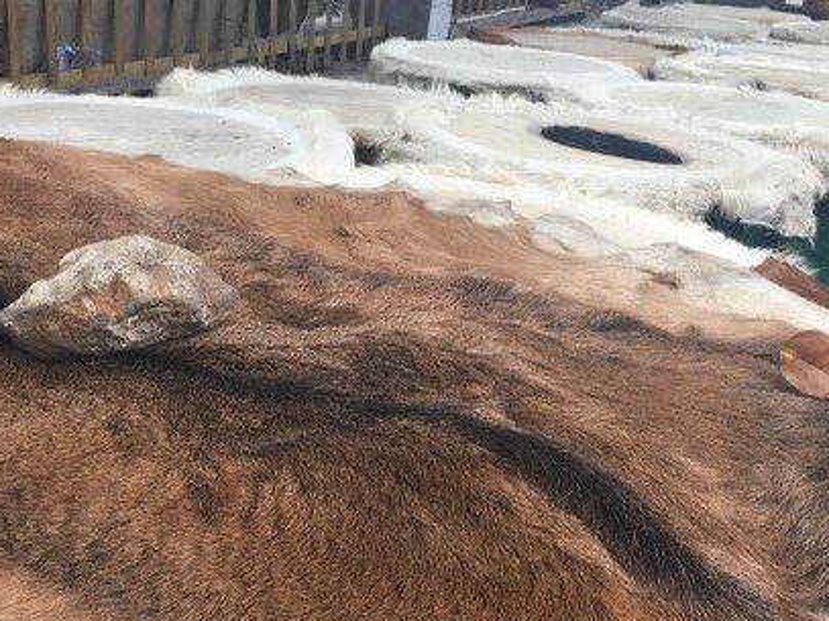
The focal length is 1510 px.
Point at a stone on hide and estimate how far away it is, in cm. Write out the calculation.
Location: (119, 300)
Endpoints: (1, 320), (233, 288)
Size in pixels = sqrt((233 - 1)^2 + (320 - 288)^2) = 234 px
Physical size: about 21.1 cm
Distance = focal length * physical size / size in pixels = 1510 * 21.1 / 234 = 136.2 cm
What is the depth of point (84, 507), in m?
1.207
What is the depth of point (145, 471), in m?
1.233
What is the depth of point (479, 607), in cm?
114.3
